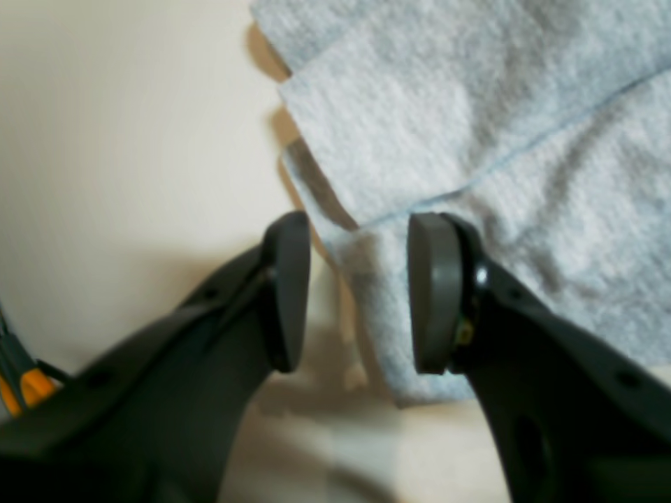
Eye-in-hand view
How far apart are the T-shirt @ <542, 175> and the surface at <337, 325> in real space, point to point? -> About 11.8 centimeters
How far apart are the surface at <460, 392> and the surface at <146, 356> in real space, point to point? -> About 14.2 centimeters
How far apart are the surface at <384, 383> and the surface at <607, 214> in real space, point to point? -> About 12.8 centimeters
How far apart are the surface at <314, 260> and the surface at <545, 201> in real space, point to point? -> About 10.7 centimeters
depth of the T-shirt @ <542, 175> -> About 13.3 centimeters
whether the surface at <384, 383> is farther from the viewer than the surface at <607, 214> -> Yes
